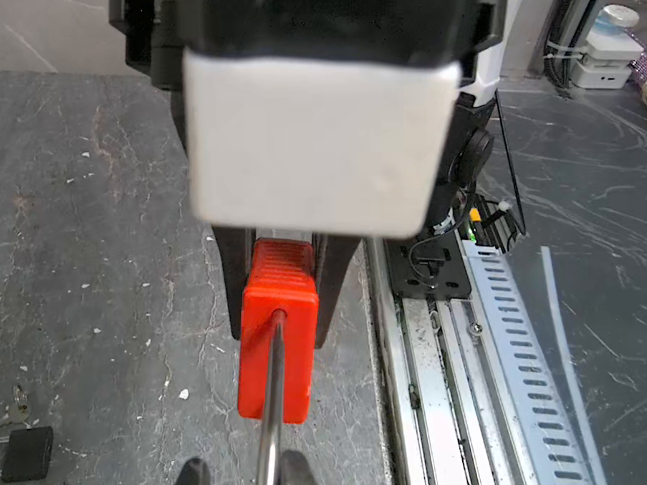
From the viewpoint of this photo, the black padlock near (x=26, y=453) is 31.4 cm away.
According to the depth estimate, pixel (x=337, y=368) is 40.7 cm from the camera.
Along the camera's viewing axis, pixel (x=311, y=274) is 13.6 cm out.
